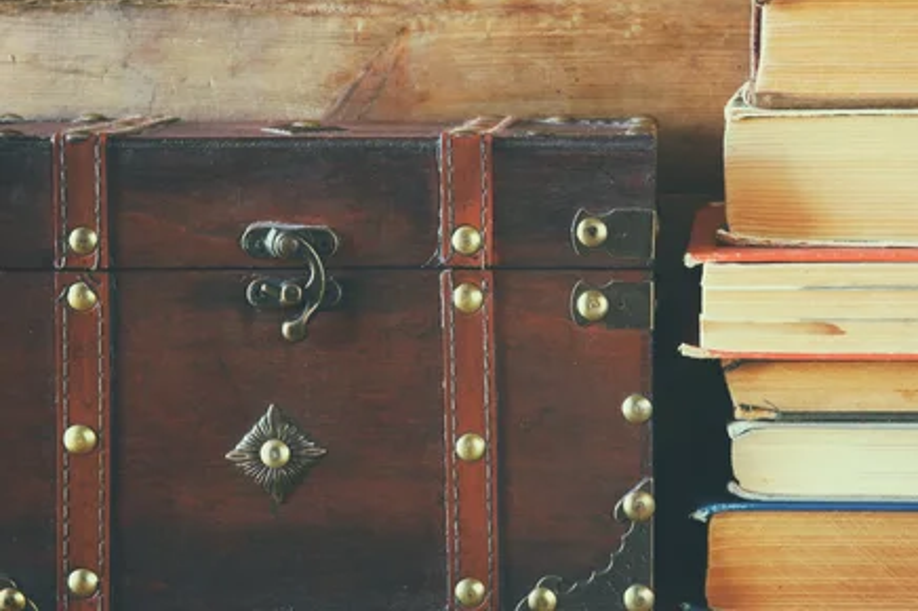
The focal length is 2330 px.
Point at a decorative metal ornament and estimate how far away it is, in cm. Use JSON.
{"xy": [276, 454], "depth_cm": 75.8}
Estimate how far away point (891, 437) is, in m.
0.77
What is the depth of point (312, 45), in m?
0.91
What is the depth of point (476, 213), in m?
0.76
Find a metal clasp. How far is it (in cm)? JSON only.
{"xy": [293, 289], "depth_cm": 75.0}
